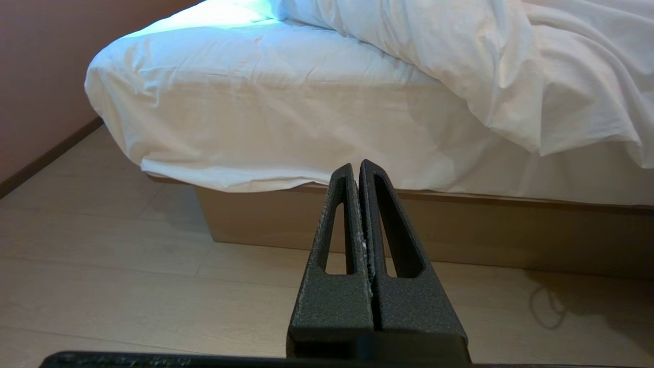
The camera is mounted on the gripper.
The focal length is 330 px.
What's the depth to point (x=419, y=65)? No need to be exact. 21 inches
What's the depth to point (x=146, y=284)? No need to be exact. 36 inches
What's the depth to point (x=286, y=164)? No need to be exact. 28 inches
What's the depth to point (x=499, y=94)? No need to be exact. 19 inches
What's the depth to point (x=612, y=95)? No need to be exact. 18 inches
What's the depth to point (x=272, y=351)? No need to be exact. 29 inches
